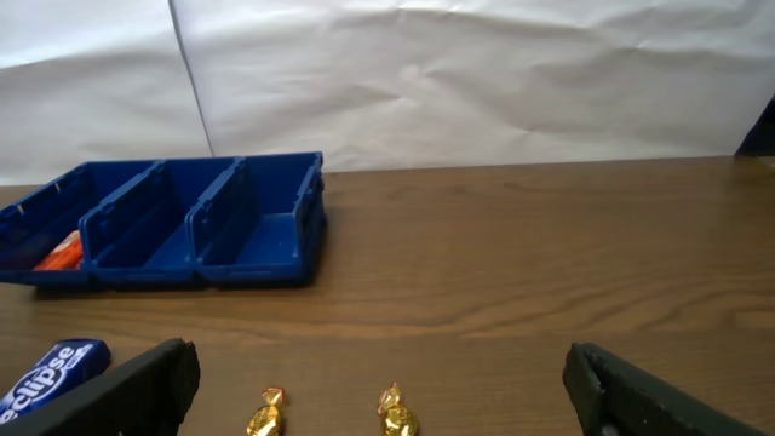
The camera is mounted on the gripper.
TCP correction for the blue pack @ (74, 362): 22.3 cm left, 14.6 cm down.
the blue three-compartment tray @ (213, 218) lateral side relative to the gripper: Left.
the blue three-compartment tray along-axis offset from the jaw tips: 25.3 cm.
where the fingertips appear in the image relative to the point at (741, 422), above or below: Above.
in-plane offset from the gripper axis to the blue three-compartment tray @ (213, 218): 16.6 cm left, 10.0 cm down.
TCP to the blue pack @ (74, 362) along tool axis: 12.1 cm.
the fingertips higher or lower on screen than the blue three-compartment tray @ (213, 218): Lower.
